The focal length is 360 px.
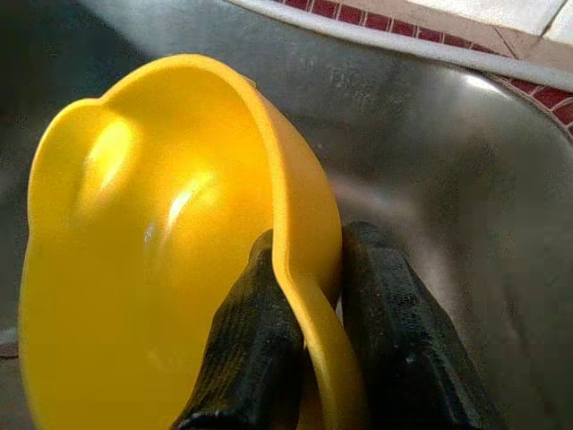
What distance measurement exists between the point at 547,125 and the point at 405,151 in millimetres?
98

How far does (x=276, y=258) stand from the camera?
0.064 meters

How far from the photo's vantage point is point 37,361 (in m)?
0.138

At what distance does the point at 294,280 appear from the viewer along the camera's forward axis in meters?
0.062

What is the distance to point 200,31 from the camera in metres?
0.259

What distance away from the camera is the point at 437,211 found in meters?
0.291

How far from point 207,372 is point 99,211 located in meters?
0.128

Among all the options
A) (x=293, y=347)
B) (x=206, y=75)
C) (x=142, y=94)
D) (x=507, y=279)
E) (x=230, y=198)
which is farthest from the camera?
(x=507, y=279)

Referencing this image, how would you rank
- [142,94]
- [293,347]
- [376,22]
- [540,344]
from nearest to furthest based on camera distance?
1. [293,347]
2. [142,94]
3. [540,344]
4. [376,22]

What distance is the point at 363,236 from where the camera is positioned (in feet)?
0.262

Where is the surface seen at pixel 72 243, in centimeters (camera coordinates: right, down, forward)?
(-9.4, 1.5, 15.8)

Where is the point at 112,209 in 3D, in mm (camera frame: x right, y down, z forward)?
(-77, 0, 160)

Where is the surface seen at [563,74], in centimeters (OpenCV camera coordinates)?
(17.4, -8.5, 22.3)

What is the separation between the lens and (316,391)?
0.198 feet

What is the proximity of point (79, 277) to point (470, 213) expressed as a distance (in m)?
0.249

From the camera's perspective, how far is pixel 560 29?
0.310 metres

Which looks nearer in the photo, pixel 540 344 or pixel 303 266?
pixel 303 266

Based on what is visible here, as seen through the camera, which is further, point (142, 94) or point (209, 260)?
point (209, 260)

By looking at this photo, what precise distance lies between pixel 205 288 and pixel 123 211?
2.03 inches

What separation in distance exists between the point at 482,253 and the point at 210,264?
187 millimetres

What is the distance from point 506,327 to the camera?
0.206m

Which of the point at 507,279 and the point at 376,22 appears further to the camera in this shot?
the point at 376,22

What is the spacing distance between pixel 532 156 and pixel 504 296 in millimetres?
88
